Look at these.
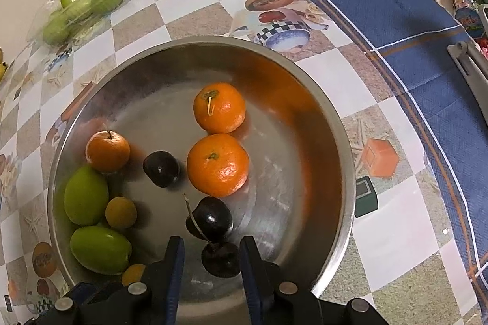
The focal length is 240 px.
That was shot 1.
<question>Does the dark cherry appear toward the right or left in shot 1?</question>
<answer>Left</answer>
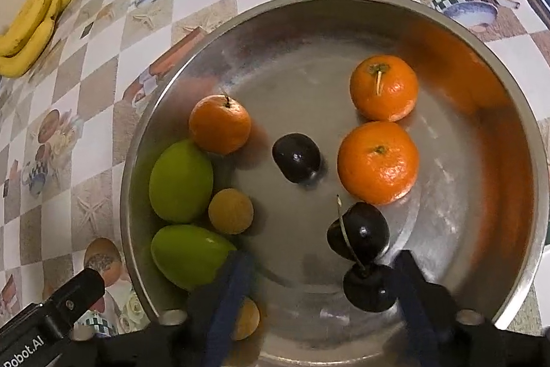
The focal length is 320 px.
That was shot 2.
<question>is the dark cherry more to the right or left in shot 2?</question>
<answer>Right</answer>
